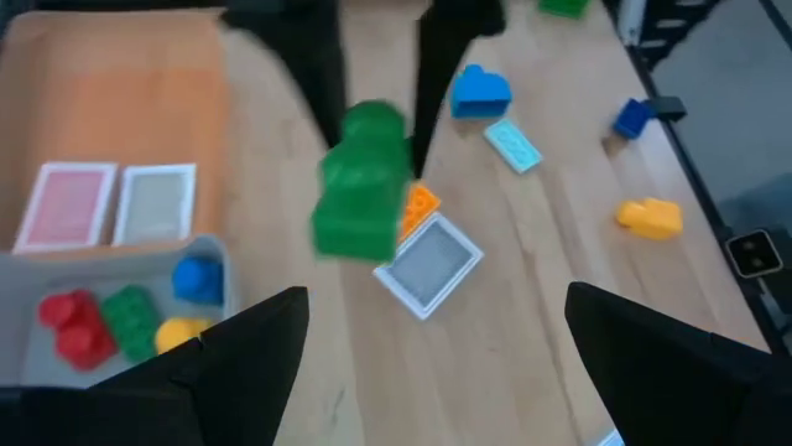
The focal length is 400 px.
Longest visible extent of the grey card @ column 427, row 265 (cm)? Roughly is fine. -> roughly 9 cm
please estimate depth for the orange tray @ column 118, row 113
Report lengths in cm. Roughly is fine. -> roughly 43 cm
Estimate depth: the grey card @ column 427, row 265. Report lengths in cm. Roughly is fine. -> roughly 39 cm
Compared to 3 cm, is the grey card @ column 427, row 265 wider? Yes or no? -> yes
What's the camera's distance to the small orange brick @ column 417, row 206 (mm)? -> roughly 404 mm
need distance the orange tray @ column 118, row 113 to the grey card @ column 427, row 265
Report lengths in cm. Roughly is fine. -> roughly 37 cm
